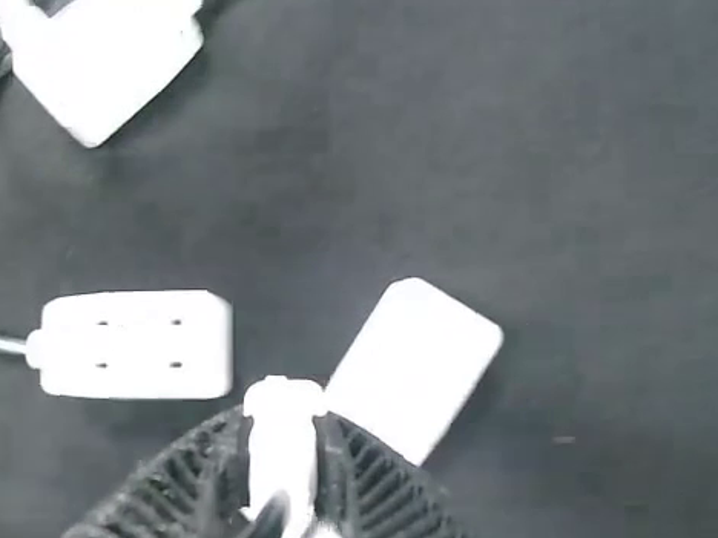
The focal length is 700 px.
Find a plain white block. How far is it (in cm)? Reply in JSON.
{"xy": [414, 367], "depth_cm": 18.3}
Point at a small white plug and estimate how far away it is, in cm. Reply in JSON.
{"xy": [281, 449], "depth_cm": 12.1}
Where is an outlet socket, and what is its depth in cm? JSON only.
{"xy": [132, 345], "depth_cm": 19.1}
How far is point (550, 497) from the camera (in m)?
0.189
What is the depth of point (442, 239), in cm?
20.2
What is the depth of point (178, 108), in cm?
21.8
